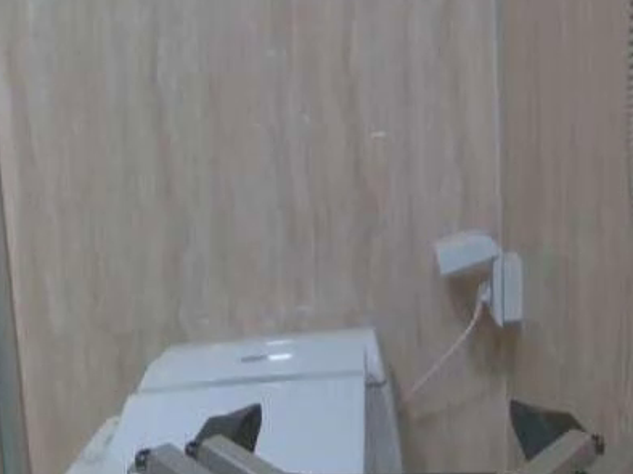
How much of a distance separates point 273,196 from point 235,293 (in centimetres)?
15.5

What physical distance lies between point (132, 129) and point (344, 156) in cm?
39.2

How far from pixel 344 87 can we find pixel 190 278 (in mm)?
394

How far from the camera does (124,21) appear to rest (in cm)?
98.9

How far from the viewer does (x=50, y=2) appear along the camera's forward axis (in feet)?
3.29

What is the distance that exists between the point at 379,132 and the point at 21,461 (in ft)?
2.74

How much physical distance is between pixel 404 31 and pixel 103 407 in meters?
0.78

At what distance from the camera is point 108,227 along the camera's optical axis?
1.02 metres

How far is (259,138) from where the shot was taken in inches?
38.72

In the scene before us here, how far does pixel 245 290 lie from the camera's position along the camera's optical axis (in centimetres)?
100.0

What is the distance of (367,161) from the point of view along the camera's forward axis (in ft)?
3.18

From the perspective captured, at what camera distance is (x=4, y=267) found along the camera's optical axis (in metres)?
1.04

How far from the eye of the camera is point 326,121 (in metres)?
0.97

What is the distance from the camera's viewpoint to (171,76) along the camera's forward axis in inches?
38.93

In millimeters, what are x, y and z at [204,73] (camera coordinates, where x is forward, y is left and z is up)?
(983, 199, 225)

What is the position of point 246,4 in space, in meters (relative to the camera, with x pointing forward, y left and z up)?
(0.968, 0.122, 0.316)

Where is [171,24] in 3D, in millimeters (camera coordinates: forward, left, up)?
(982, 258, 288)

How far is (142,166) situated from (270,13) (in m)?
0.32
